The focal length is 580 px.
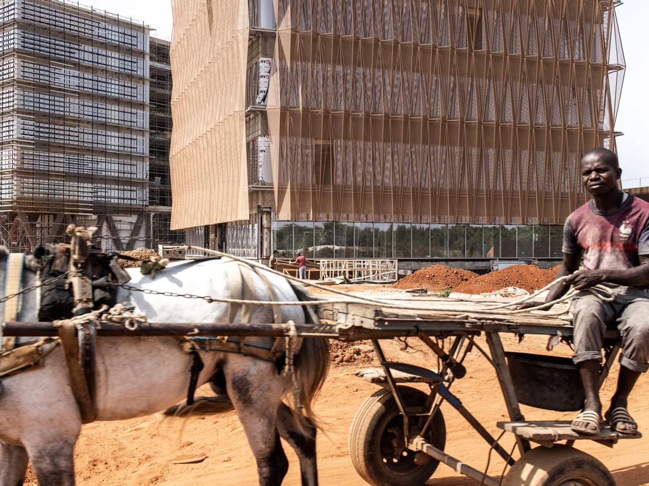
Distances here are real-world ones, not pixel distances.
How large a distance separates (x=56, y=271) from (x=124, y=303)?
0.46m

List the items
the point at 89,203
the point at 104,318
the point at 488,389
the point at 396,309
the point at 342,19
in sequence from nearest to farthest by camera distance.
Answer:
the point at 104,318 < the point at 396,309 < the point at 488,389 < the point at 342,19 < the point at 89,203

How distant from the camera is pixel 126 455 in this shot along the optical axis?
5.80 metres

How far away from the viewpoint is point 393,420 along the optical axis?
5.02 metres

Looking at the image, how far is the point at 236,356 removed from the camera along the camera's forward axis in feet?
13.0

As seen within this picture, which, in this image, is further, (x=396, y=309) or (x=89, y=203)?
(x=89, y=203)

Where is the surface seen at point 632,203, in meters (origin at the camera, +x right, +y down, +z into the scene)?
(2.24, -0.29, 4.20)

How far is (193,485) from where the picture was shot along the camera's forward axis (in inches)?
199

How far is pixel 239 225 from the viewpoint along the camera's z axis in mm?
33904

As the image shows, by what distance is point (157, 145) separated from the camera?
175ft

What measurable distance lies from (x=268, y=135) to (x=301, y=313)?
27289mm

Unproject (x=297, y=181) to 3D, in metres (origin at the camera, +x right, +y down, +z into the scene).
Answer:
(-1.41, -3.26, 30.52)

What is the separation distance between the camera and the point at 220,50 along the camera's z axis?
114 feet

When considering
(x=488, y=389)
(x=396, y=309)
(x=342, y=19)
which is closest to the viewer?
(x=396, y=309)

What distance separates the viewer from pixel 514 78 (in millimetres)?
33687

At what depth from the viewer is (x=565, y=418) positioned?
7.03 metres

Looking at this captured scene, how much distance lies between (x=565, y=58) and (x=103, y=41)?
3306 centimetres

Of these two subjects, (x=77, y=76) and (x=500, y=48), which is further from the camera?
(x=77, y=76)

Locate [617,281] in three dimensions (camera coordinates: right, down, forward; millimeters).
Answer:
(1995, 263, 3934)

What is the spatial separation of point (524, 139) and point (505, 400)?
32.2 meters

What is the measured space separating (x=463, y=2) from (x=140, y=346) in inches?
1345

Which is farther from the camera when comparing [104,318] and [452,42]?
[452,42]

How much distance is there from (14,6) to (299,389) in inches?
1774
